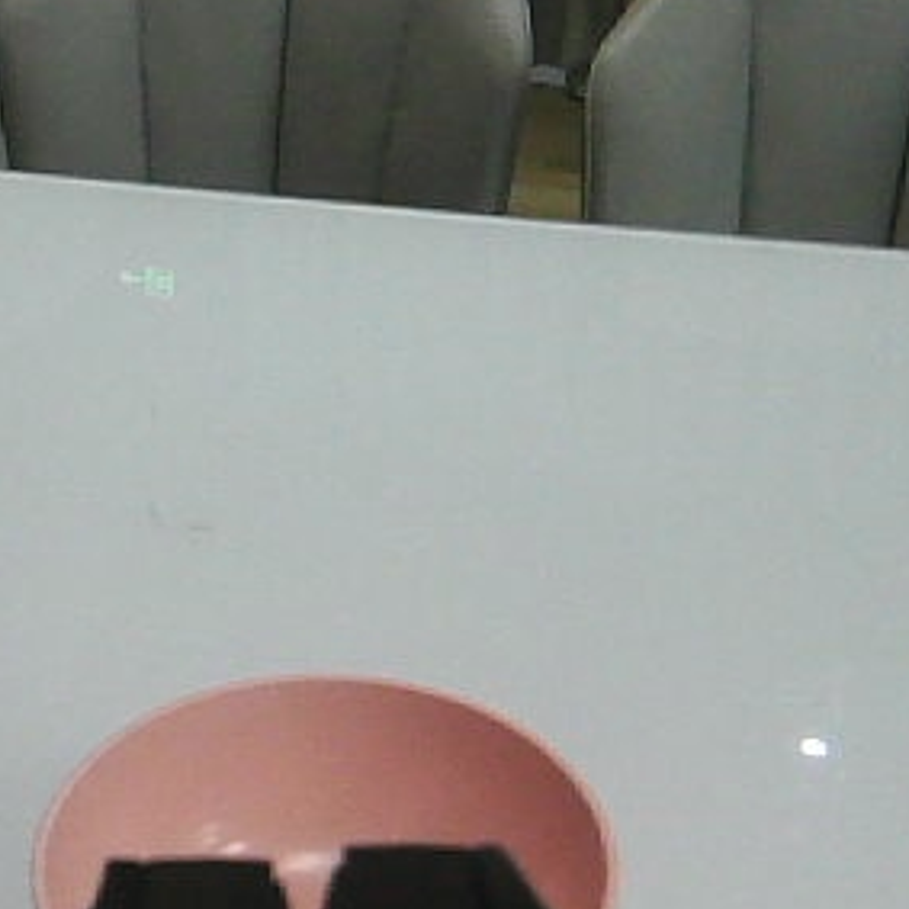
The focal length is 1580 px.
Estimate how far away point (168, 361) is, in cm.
75.6
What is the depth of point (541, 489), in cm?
63.6
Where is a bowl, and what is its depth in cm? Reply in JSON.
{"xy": [297, 769], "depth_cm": 42.2}
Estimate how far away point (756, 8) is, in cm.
121.2
